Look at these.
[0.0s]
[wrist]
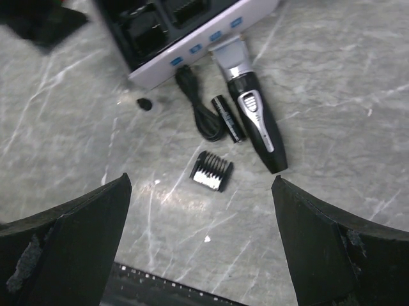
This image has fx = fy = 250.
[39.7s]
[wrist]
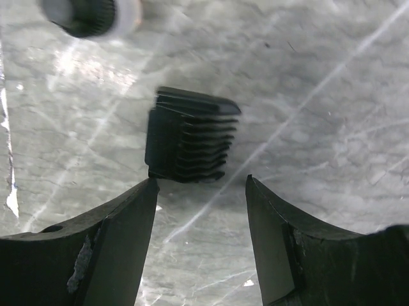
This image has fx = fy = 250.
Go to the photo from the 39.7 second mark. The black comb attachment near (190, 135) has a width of 4.5 cm.
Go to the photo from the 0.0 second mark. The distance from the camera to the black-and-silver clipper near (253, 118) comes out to 29.4 cm.
